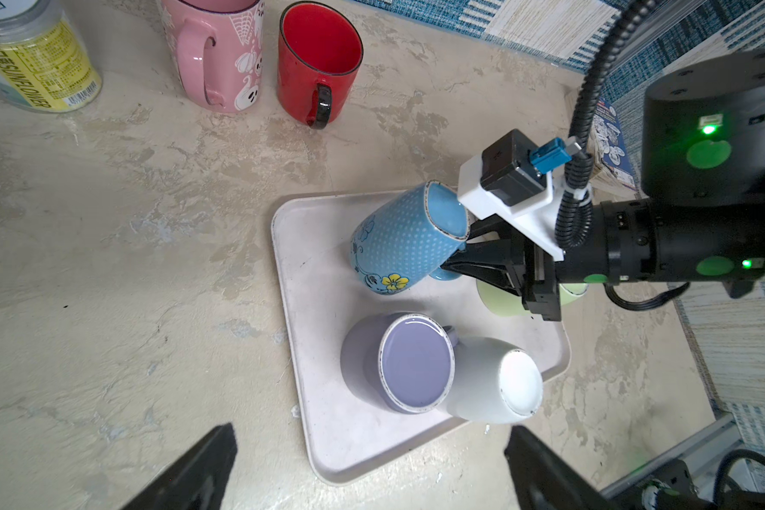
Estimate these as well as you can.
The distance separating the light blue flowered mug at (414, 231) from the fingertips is 0.151 meters.
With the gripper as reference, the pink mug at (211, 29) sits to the left.
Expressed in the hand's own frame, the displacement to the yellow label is 0.262 meters to the left, 0.107 meters up and 0.214 meters forward.
